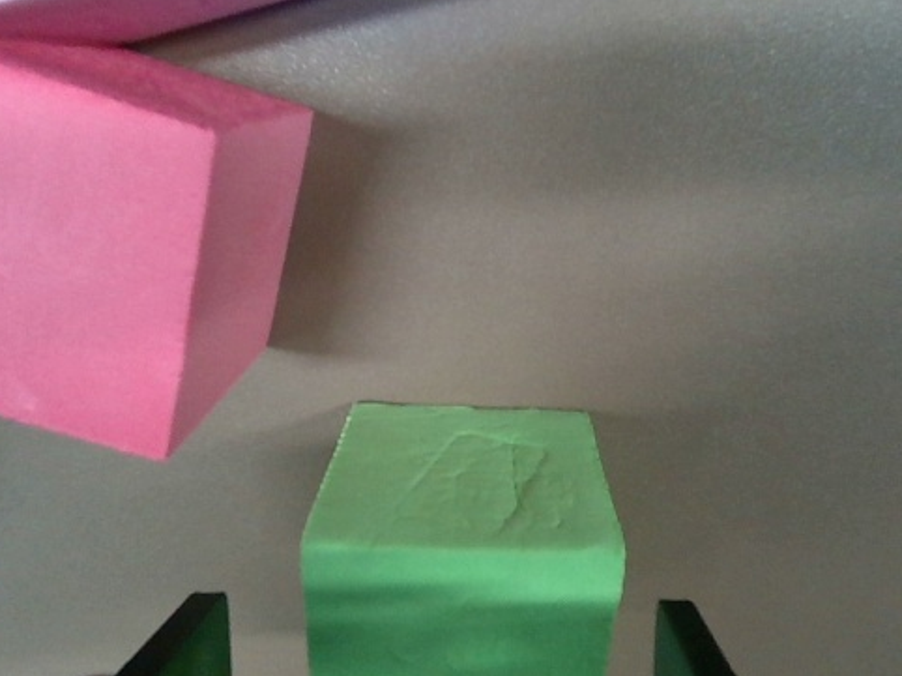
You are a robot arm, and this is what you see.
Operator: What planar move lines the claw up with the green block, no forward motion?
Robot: Getting the TCP in line with the green block takes 0.005 metres right and 0.021 metres up.
